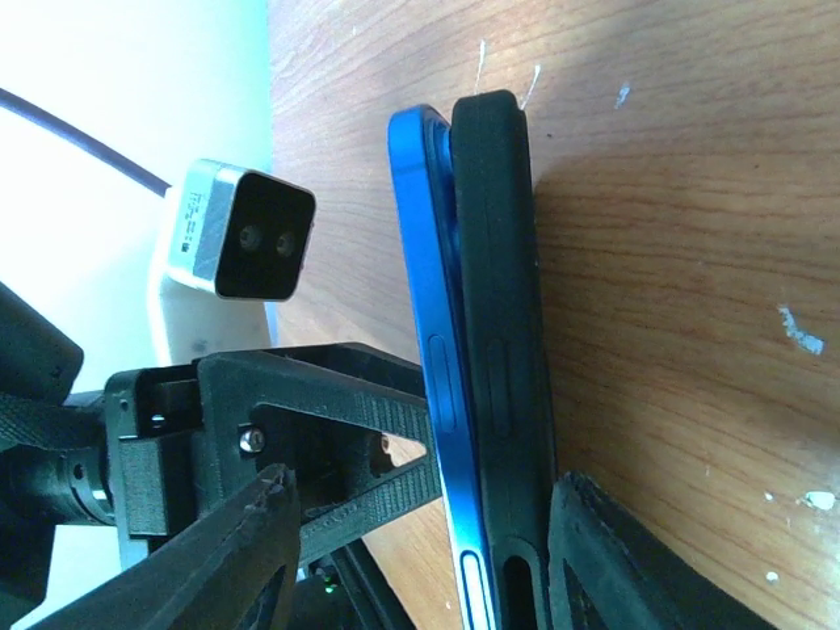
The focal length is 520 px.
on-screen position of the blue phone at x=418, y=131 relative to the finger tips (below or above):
above
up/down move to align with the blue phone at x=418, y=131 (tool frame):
up: 5.8 cm
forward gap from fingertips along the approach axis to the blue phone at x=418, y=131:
3.7 cm
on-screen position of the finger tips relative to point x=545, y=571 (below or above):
above
